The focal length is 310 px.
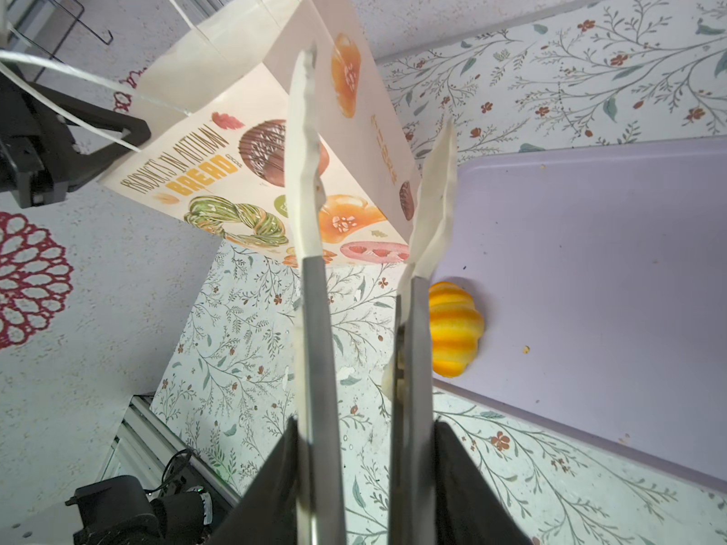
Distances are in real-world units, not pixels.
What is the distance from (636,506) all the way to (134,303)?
763mm

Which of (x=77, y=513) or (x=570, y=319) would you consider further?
(x=77, y=513)

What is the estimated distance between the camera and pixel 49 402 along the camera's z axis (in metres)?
0.530

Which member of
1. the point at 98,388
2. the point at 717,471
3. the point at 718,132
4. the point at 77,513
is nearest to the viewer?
the point at 717,471

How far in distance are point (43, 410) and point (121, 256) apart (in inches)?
10.32

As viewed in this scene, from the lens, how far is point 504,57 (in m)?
0.431

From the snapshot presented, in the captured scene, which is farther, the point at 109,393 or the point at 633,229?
the point at 109,393

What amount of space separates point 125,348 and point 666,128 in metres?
0.871

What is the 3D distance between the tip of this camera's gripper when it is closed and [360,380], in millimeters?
293

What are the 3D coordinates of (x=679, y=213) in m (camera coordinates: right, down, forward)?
(0.283, -0.049, 0.265)

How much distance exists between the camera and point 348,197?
0.956ft

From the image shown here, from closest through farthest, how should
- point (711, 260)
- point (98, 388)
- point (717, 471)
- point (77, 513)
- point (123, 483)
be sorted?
point (717, 471) → point (711, 260) → point (77, 513) → point (123, 483) → point (98, 388)

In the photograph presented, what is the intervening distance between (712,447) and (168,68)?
53.5 centimetres

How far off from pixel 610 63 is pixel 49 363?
0.913 meters

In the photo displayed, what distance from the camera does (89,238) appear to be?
543 mm

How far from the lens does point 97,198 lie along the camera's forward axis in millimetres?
544

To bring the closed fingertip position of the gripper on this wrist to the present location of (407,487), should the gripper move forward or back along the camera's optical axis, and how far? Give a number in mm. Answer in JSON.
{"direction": "back", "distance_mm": 21}

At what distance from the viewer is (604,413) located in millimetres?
250

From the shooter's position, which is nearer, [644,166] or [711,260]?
[711,260]

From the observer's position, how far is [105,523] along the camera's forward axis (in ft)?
1.028

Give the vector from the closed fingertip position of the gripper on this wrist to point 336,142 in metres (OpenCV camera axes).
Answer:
(-0.023, -0.144, 0.144)

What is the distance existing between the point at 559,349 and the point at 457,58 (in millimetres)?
438

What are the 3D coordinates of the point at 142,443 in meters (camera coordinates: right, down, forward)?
(-0.392, 0.285, 0.559)

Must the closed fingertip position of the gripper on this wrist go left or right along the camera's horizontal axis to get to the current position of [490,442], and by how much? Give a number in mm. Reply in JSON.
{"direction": "right", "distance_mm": 118}

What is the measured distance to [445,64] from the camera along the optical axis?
0.488 meters

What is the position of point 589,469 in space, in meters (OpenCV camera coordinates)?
(0.184, 0.150, 0.246)

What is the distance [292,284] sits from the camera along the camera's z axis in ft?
1.632
